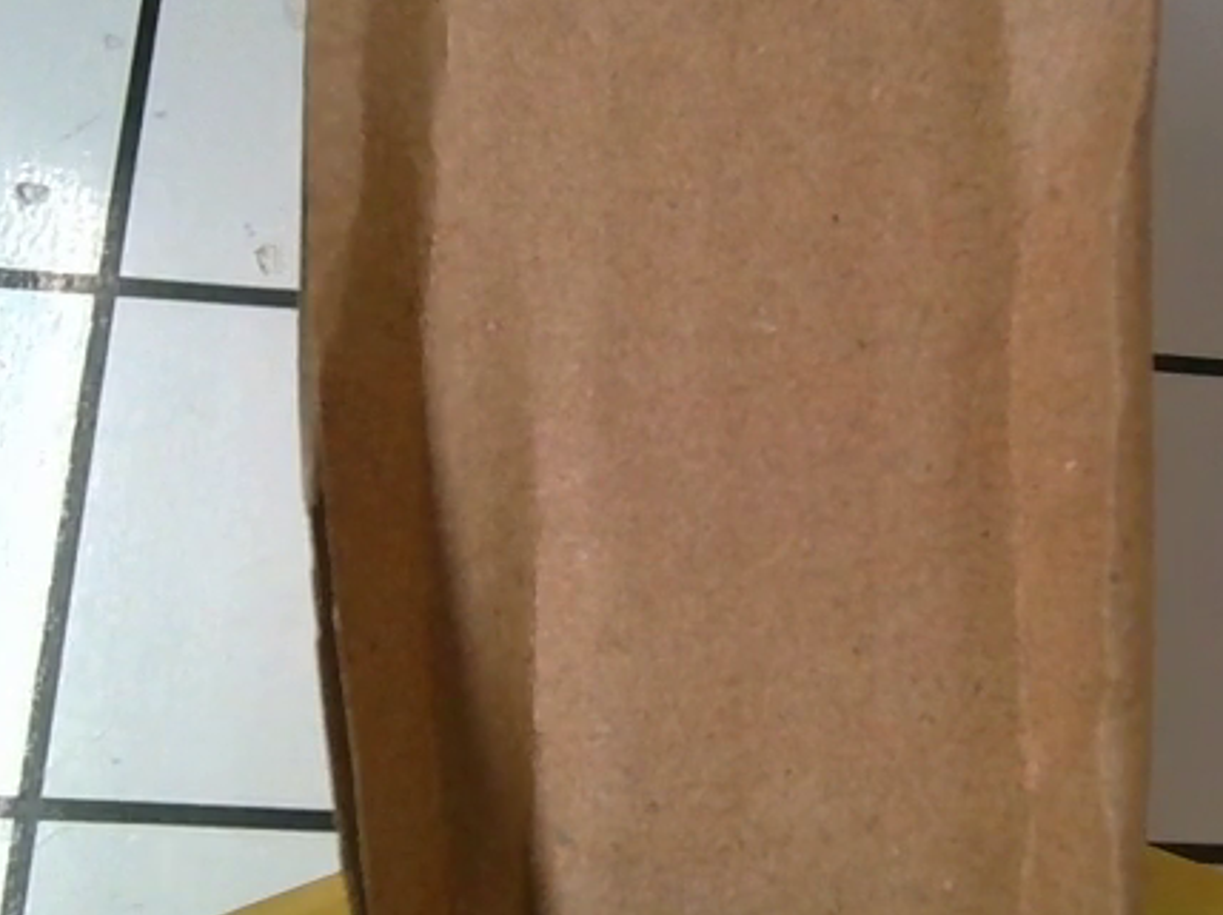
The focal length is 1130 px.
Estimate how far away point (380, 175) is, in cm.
6.4
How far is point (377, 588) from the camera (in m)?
0.06
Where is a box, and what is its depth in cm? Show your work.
Position in the image: (736, 448)
Edges: (309, 447), (1150, 447)
Size in the image = 1150 − 309 = 841 px
Actual size ≈ 4.5 cm
Depth = focal length × actual size ÷ size in the image = 1130 × 4.5 ÷ 841 = 6.0 cm
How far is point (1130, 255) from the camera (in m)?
0.06
